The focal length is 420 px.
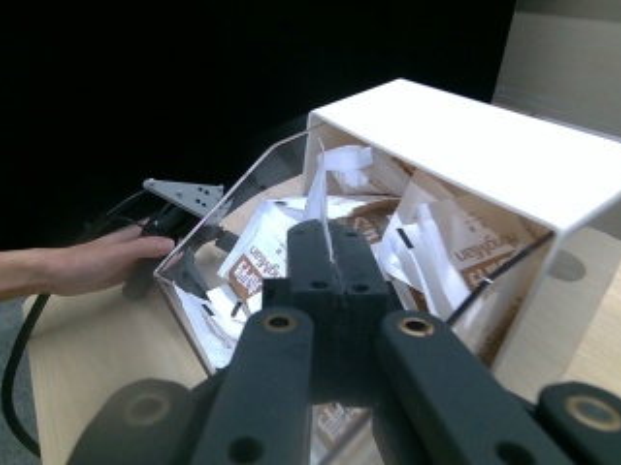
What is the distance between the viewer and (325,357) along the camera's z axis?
0.271 feet

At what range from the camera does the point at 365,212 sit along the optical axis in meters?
0.208

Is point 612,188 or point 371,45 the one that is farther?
point 371,45

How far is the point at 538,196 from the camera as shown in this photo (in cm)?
14.9

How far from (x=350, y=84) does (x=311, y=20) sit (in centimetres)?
17.0

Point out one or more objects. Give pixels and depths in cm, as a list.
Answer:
- box (493, 146): 17.8 cm

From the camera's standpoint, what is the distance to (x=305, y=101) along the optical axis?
0.819 metres

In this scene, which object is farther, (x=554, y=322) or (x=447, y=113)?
(x=447, y=113)

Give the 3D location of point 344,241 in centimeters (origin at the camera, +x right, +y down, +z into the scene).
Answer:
(0.8, 0.2, 10.8)

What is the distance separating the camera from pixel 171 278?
21.7 cm

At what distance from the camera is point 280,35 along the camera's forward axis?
0.724 m

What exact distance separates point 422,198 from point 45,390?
0.407 m

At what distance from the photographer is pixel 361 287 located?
0.278 ft

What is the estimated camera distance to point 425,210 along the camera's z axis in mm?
173

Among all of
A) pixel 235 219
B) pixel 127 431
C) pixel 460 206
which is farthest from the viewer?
pixel 235 219

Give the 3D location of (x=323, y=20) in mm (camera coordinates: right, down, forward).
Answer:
(22, -390, 773)

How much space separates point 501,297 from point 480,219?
49mm

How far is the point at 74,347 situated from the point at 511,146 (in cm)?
45.1
